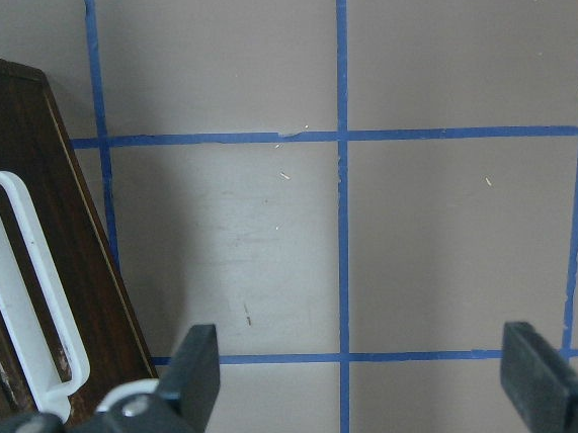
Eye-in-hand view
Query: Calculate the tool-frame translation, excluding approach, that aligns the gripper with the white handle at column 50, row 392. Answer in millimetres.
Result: 206 millimetres to the left and 113 millimetres down
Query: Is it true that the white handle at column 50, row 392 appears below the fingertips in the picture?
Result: Yes
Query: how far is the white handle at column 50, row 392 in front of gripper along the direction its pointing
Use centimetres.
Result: Approx. 14.4 centimetres
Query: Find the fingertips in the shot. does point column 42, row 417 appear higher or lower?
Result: Lower
